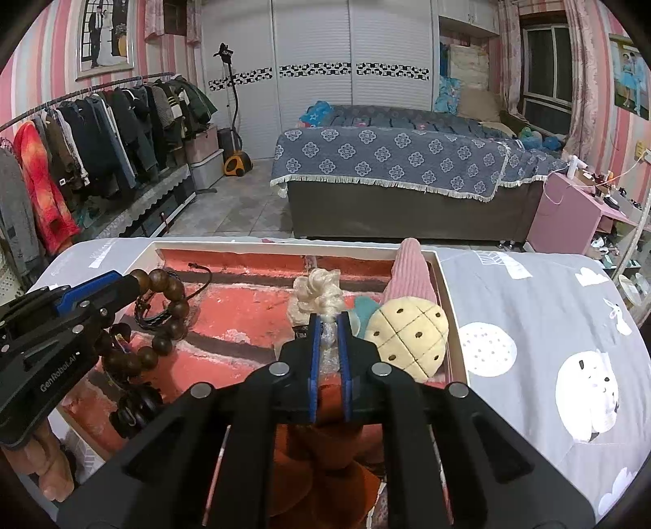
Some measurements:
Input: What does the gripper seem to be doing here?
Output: It seems to be picking up or sorting small soft accessories in a shallow tray.
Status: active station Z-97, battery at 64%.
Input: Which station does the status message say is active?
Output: The active station is Z-97.
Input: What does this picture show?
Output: It shows a gripper above a tray of small accessories in a bedroom with a clothes rack and a bed.
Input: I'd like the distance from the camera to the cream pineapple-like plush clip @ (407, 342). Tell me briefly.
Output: The depth is 14.3cm.
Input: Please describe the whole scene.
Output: A black gripper with blue-lined tips reaches over a shallow tray with a brick-patterned base, which holds a beaded item, soft fabric pieces and a quilted cream-yellow item. The tray sits on a grey cloth with white patterns. Behind it is a bedroom with pink striped walls, a clothes rack, white wardrobes and a bed with a dark blue patterned cover.
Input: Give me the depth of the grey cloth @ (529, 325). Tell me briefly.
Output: 17.5cm or so.
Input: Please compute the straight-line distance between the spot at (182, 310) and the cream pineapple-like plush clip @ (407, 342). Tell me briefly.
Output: That's roughly 19.3cm.
